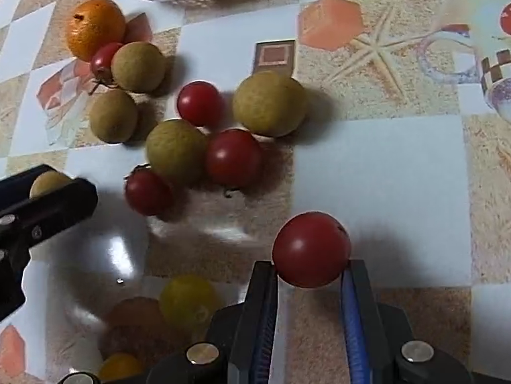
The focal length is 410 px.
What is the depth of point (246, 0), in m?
0.195
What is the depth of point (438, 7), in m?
0.165
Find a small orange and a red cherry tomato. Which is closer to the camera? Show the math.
Small orange: pixel (98, 23), depth ~ 19.0 cm
Red cherry tomato: pixel (310, 250), depth ~ 11.4 cm
Compare the depths: 11.4 < 19.0
Closer: red cherry tomato
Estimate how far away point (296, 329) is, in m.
0.142
